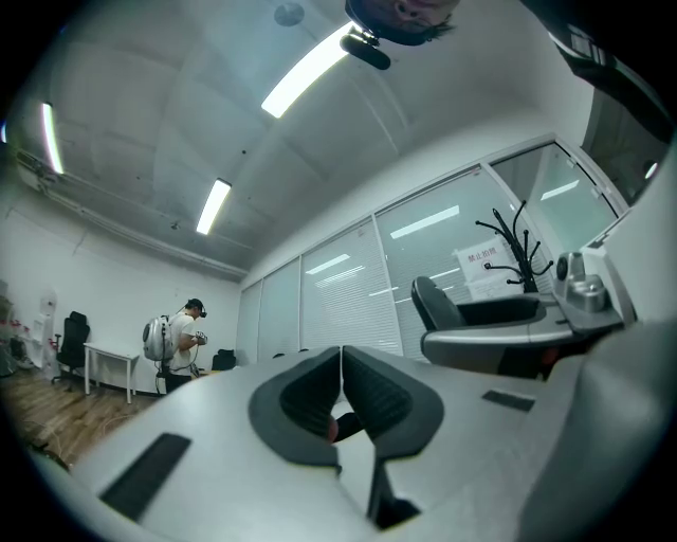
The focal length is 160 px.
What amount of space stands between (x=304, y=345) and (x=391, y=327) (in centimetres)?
94.7

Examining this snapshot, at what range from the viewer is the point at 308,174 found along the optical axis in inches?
83.33

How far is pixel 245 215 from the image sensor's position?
2.60 metres

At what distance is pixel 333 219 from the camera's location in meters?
1.75

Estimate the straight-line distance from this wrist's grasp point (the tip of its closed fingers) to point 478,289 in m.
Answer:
1.05

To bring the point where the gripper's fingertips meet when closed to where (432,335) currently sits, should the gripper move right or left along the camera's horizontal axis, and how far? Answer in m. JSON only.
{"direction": "right", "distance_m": 0.058}

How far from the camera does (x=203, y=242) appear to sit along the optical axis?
2631 millimetres

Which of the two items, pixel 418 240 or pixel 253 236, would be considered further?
pixel 253 236

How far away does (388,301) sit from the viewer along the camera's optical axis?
1.13 m

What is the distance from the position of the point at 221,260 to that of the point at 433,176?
147.61 inches

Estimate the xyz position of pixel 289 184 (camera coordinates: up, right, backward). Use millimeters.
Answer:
(1281, -779, -2225)

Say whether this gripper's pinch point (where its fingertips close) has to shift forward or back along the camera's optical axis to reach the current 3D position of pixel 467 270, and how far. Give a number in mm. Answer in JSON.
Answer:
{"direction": "forward", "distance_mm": 730}

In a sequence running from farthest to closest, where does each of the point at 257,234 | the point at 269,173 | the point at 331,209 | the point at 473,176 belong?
1. the point at 257,234
2. the point at 269,173
3. the point at 331,209
4. the point at 473,176

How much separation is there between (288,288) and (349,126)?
2160 mm

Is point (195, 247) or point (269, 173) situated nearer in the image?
point (269, 173)

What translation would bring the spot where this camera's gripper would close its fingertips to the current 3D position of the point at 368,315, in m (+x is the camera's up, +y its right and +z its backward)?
(-0.318, 0.213, -1.087)

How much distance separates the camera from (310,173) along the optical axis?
2.10 metres

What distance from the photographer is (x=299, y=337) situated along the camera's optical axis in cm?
158.4

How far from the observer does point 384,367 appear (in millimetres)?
74

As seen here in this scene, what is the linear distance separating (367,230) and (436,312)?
1388 mm

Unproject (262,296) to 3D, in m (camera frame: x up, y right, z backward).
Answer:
(-0.447, -1.198, -2.313)

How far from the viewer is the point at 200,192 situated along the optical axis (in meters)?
2.02

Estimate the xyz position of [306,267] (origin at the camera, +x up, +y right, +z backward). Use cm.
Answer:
(1.0, -39.6, -183.7)

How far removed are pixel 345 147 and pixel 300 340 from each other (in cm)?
240.8

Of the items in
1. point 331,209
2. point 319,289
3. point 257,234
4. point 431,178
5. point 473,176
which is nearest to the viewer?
point 473,176

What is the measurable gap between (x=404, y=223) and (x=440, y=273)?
492 mm

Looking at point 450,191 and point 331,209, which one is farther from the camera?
point 331,209
